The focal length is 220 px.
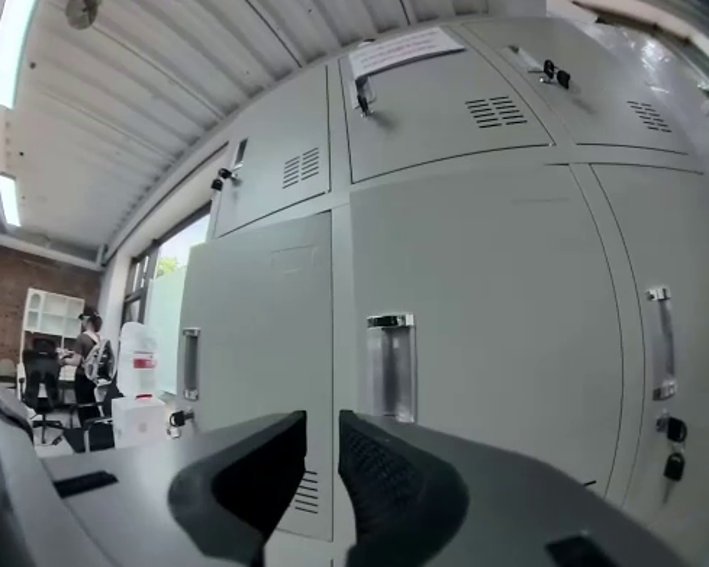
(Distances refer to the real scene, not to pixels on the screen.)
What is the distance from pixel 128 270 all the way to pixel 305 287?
395.1 centimetres

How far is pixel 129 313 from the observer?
2132 mm

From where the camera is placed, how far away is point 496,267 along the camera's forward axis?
0.621ft

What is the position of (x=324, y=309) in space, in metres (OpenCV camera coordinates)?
(-0.034, 0.029, 0.241)

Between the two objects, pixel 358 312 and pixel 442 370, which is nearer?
pixel 442 370

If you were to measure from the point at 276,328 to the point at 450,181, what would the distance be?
26.2 cm

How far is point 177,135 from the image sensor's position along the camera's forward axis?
1.322 metres

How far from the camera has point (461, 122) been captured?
0.242 metres

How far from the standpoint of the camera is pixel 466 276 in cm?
19.8

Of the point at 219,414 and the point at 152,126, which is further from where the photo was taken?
the point at 152,126

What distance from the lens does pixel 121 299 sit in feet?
7.151

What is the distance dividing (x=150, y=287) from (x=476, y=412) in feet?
10.100

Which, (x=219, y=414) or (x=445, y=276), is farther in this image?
(x=219, y=414)

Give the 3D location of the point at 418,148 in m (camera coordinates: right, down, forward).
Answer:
(0.083, -0.169, 0.255)

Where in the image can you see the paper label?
(406, 50)

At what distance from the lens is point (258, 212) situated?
33.3 cm

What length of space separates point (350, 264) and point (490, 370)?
0.174 m

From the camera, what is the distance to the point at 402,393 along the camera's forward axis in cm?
18.8
